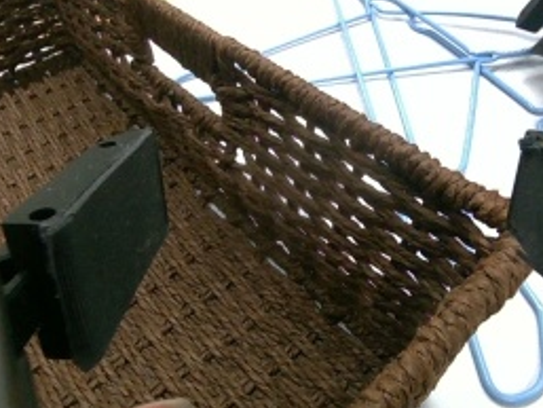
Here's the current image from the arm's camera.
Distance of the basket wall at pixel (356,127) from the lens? 15.3 centimeters
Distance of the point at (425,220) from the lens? 14.4 centimeters
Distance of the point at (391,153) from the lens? 14.2 centimeters
